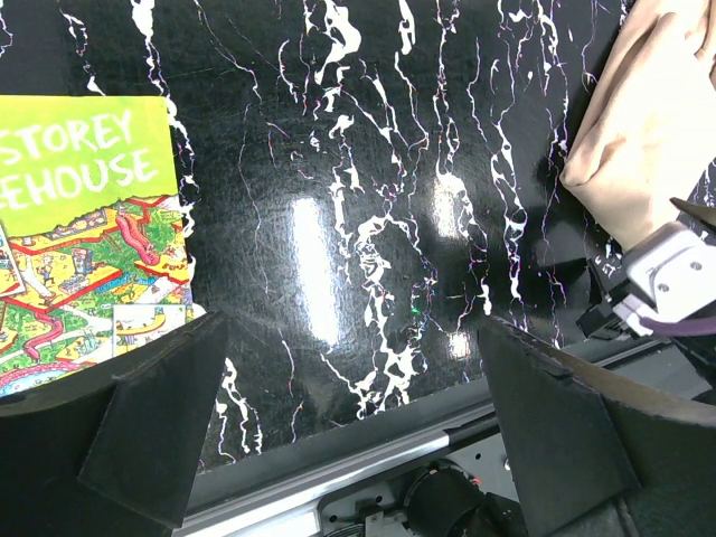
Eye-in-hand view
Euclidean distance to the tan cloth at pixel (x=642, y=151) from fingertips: 382 millimetres
